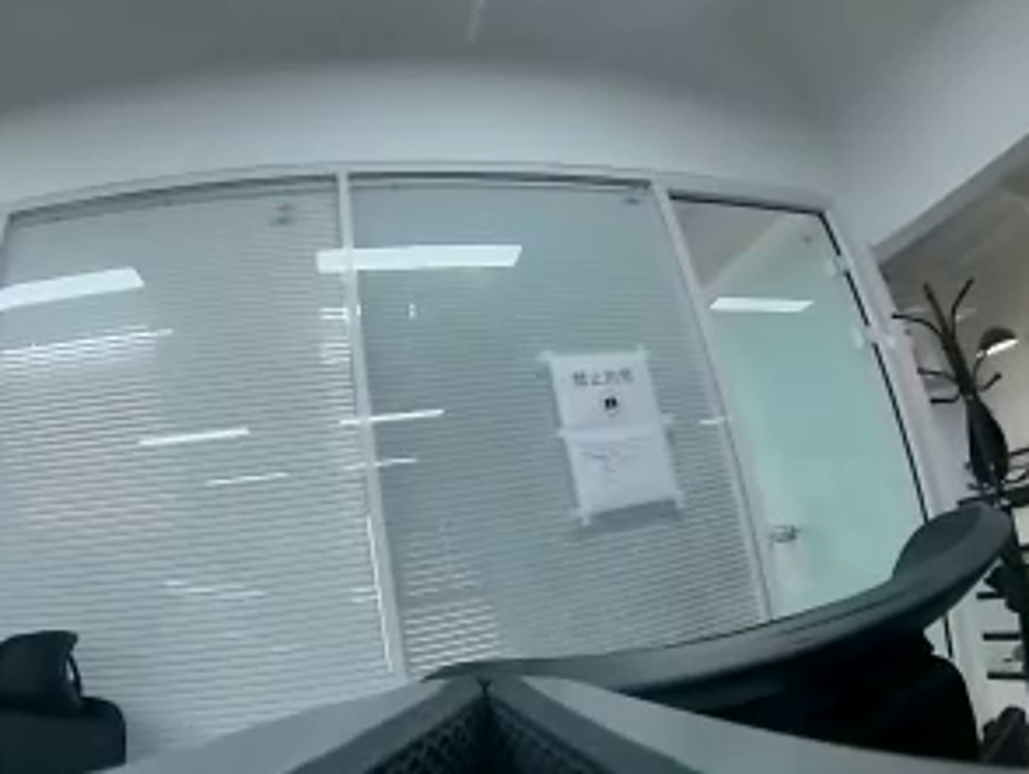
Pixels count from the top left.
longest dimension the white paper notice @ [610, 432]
46 cm.
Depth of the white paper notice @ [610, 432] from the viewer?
147 cm.
